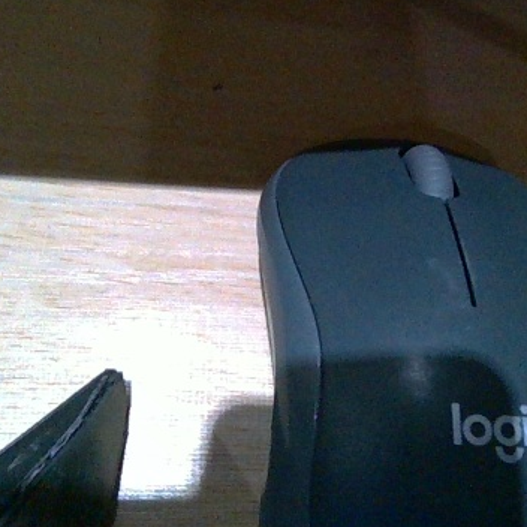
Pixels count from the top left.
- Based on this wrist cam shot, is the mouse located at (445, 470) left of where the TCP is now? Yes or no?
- no
